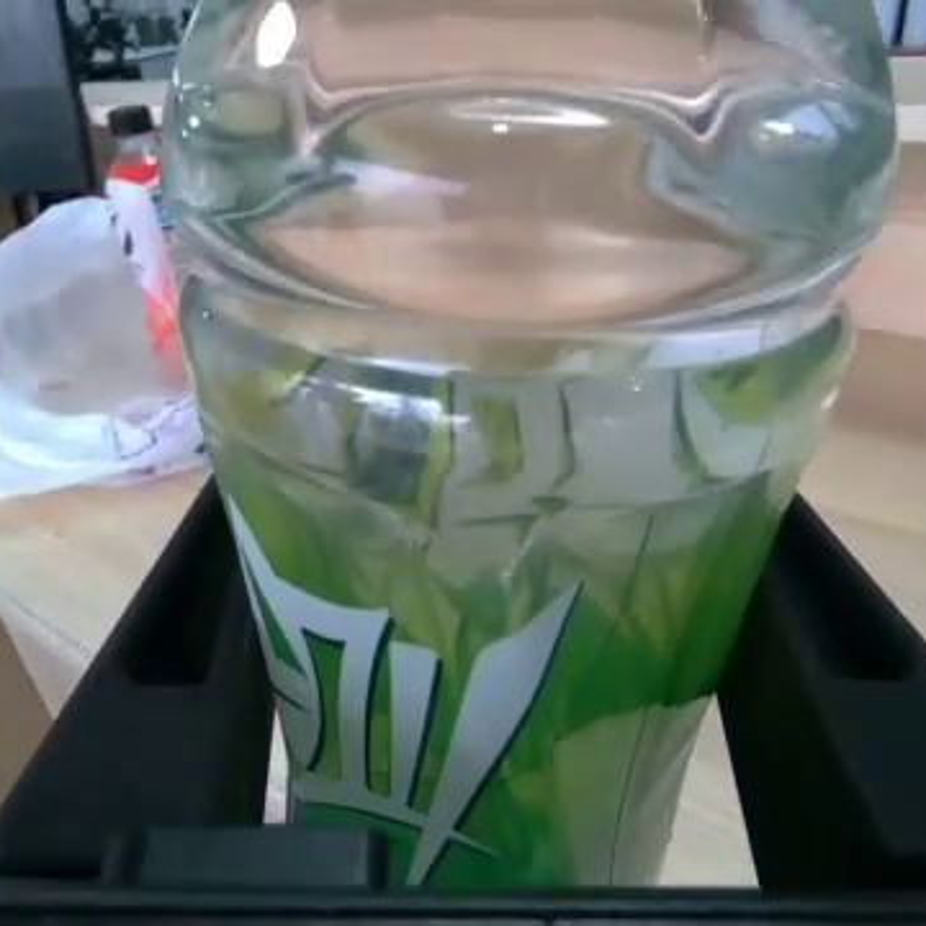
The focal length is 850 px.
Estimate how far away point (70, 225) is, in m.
0.667
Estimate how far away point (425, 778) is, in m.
0.089
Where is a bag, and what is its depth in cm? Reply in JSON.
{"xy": [27, 343], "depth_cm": 67.1}
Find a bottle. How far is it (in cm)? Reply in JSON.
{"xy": [135, 168], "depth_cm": 58.2}
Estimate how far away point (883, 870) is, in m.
0.065
